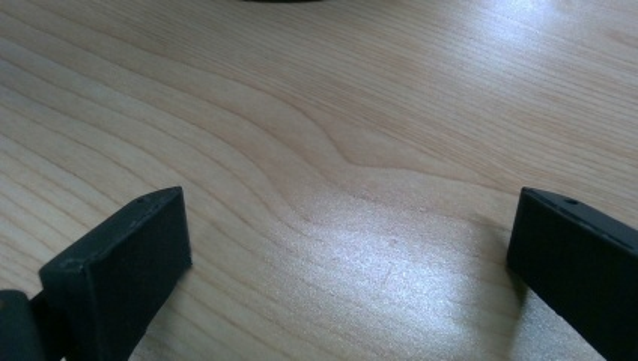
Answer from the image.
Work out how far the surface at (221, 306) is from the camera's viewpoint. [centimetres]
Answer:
9.1 cm
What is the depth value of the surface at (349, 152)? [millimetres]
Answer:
115 mm
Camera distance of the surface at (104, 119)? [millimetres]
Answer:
118 mm
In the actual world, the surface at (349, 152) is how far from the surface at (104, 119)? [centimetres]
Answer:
9.0 cm
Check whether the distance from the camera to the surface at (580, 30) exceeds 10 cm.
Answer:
yes
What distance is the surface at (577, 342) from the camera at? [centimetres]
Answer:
8.9 cm
